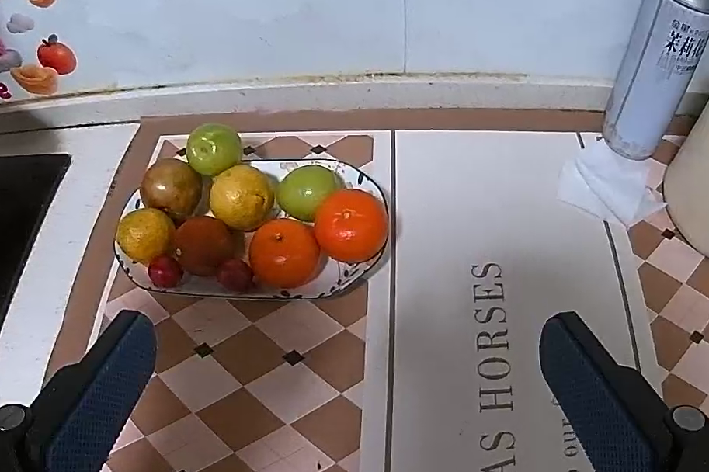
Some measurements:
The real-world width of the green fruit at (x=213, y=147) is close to 6 cm.
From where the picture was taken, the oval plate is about 43 cm away.
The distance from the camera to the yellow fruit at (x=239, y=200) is 44 cm.
